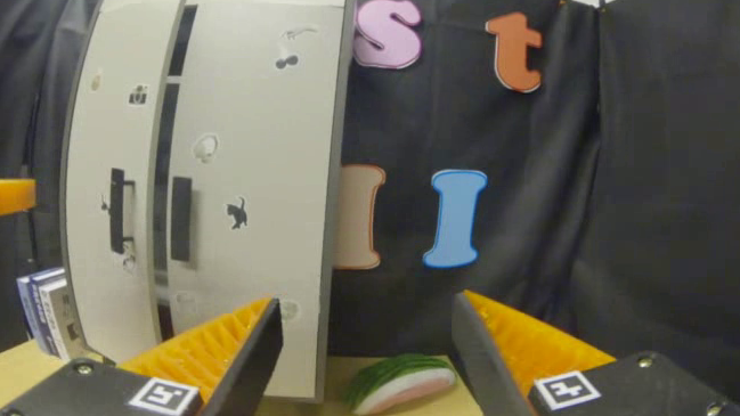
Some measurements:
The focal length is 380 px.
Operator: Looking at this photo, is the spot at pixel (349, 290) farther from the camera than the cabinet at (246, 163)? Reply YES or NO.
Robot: YES.
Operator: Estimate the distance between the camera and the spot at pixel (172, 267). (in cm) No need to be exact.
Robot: 56 centimetres.
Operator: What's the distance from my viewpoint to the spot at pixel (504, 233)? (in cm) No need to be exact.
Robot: 99 centimetres.
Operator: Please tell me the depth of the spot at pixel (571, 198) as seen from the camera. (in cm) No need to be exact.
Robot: 99 centimetres.
